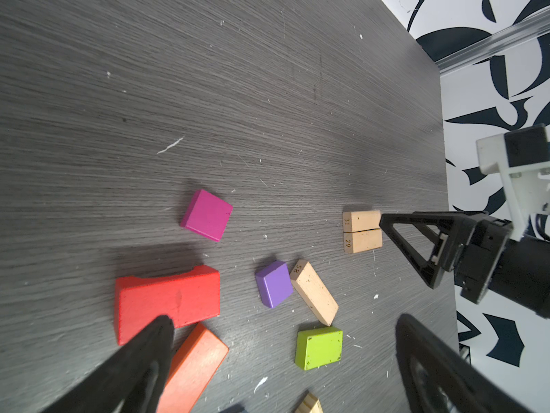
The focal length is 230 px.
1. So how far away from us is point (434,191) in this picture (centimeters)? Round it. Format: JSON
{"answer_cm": 53}
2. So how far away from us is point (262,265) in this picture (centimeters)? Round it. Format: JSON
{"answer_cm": 23}
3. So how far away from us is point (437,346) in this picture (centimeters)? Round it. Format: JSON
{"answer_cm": 8}
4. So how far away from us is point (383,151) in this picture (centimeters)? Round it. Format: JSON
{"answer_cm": 39}
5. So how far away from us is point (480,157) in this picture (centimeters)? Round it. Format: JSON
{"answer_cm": 21}
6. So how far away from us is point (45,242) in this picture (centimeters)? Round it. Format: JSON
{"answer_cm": 14}
